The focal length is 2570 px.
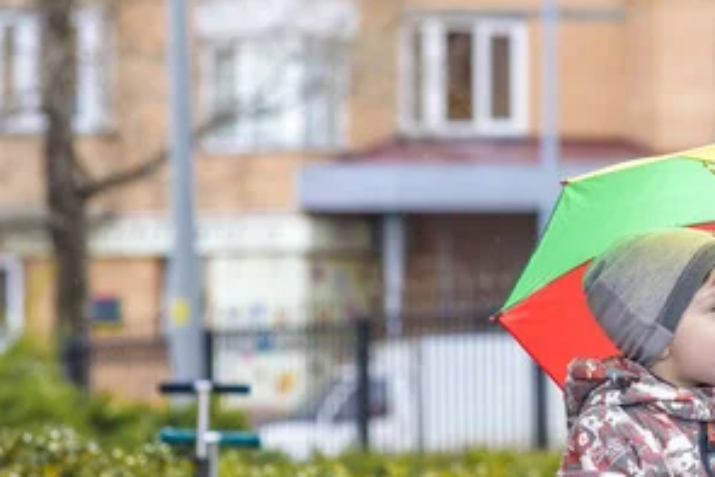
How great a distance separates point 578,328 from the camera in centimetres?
604

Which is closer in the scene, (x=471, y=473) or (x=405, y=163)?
(x=471, y=473)

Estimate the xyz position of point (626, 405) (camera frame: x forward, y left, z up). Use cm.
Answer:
(487, -51, -32)

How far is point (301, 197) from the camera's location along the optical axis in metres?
38.3

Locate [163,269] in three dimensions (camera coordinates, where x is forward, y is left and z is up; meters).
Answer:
(39.73, 2.98, -0.49)

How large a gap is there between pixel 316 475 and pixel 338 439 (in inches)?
335

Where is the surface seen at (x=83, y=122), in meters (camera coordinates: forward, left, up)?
(38.90, 4.10, 1.74)

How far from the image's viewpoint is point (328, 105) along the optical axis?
119 feet

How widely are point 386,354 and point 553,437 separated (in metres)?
1.69

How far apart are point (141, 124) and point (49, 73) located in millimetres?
8927

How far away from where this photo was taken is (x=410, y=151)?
39428 mm

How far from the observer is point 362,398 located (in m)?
18.0

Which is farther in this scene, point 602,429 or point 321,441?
point 321,441

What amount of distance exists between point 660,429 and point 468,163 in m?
33.3

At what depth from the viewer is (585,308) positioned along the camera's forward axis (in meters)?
6.04

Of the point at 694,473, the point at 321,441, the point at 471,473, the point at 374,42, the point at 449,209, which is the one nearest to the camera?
the point at 694,473

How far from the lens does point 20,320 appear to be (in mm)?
39196

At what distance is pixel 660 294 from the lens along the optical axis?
4.91m

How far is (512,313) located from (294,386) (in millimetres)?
15028

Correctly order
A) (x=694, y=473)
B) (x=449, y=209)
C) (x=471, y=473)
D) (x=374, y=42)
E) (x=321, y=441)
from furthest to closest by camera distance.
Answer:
(x=449, y=209)
(x=374, y=42)
(x=321, y=441)
(x=471, y=473)
(x=694, y=473)

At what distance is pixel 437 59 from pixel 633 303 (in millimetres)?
34022

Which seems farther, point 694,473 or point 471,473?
point 471,473

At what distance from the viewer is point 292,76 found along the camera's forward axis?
36.4m
